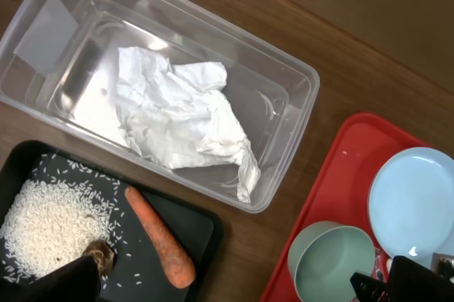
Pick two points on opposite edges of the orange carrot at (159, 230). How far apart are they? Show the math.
Physical size ≈ 13.5 cm
Endpoints: (140, 192), (188, 286)
Apparent size = √((188 - 140)² + (286 - 192)²) = 106 px
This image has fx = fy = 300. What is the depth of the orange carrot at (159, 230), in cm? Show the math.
Distance = focal length · physical size / apparent size = 300 · 13.5 / 106 = 38.2 cm
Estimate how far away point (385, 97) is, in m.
0.481
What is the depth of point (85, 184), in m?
0.392
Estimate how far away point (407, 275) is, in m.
0.084
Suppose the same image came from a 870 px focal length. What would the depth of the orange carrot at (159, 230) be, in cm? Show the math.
Distance = focal length · physical size / apparent size = 870 · 13.5 / 106 = 110.8 cm
